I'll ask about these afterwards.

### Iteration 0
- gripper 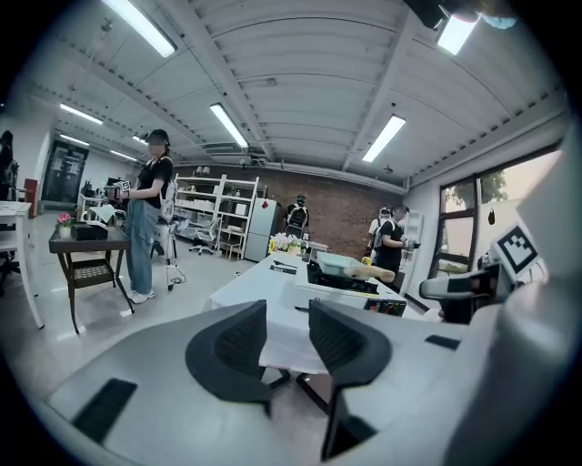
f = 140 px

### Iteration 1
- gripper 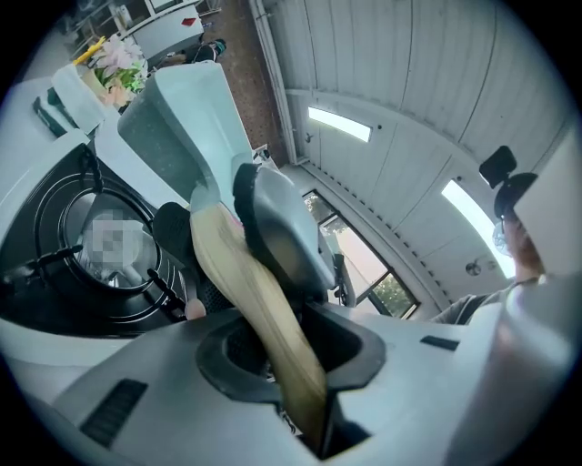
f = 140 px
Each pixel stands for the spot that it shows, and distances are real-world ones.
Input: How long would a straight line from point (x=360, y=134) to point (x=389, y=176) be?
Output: 0.82 m
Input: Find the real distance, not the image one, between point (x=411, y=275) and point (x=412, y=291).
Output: 0.40 m
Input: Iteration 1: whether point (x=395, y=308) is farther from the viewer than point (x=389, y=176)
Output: Yes
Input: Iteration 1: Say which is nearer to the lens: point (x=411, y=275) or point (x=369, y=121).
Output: Point (x=369, y=121)
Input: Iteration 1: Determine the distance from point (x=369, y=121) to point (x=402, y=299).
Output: 3.35 m
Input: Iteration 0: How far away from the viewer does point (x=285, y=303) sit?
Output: 0.38 m
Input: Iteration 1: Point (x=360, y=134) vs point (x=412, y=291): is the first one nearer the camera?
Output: Yes
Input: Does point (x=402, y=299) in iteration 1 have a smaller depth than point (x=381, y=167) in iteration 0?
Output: Yes
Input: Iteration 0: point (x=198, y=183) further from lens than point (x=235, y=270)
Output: Yes
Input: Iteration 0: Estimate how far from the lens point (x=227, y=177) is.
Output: 3.87 m
